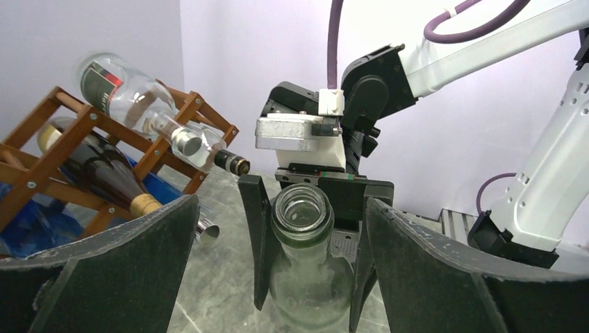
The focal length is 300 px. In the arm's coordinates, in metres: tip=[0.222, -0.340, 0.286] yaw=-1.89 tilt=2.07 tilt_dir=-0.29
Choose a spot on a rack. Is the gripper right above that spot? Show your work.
Rack: at (29, 173)
Going straight down, the gripper lands at: (280, 217)
Error right in the image ≈ -0.296 m
Error up in the image ≈ 0.184 m
Image right, in the arm's axes = (cos(yaw), sin(yaw)) = (cos(-1.89), sin(-1.89)) = (-0.314, -0.949)
Image up, in the arm's axes = (-sin(yaw), cos(yaw)) = (0.949, -0.314)
Move = error right × image right + error up × image up = -0.296 × (-0.314, -0.949) + 0.184 × (0.949, -0.314) = (0.268, 0.223) m
Goal = tip + move = (0.222, -0.340) + (0.268, 0.223) = (0.490, -0.117) m
Length of the move = √(0.268² + 0.223²) = 0.349 m
Lined up (within 0.02 m)? 0.349 ≥ 0.02, so no
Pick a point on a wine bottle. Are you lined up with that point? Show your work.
Wine bottle: at (121, 91)
Going straight down, the gripper lands at: (280, 217)
Error right in the image ≈ -0.242 m
Error up in the image ≈ 0.305 m
Image right, in the arm's axes = (cos(yaw), sin(yaw)) = (cos(-1.89), sin(-1.89)) = (-0.314, -0.949)
Image up, in the arm's axes = (-sin(yaw), cos(yaw)) = (0.949, -0.314)
Move = error right × image right + error up × image up = -0.242 × (-0.314, -0.949) + 0.305 × (0.949, -0.314) = (0.365, 0.134) m
Goal = tip + move = (0.222, -0.340) + (0.365, 0.134) = (0.587, -0.206) m
Length of the move = √(0.365² + 0.134²) = 0.389 m
Lined up (within 0.02 m)? 0.389 ≥ 0.02, so no
